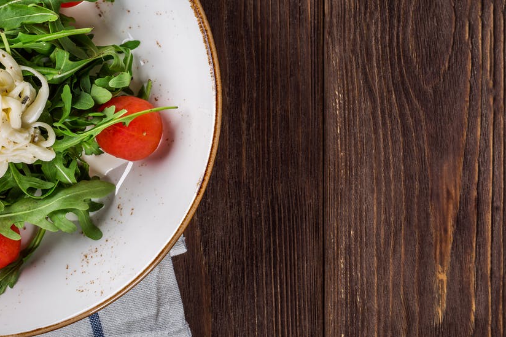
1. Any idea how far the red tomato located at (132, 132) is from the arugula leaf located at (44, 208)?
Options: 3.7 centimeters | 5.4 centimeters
5.4 centimeters
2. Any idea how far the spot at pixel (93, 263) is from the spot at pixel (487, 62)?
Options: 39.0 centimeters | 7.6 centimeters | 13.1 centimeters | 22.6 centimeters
22.6 centimeters
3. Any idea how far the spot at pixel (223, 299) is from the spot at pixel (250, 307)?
1.5 centimeters.
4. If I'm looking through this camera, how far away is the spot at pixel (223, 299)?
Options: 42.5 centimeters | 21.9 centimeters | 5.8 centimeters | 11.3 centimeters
42.5 centimeters
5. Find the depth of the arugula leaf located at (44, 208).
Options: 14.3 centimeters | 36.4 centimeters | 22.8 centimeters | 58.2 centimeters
36.4 centimeters
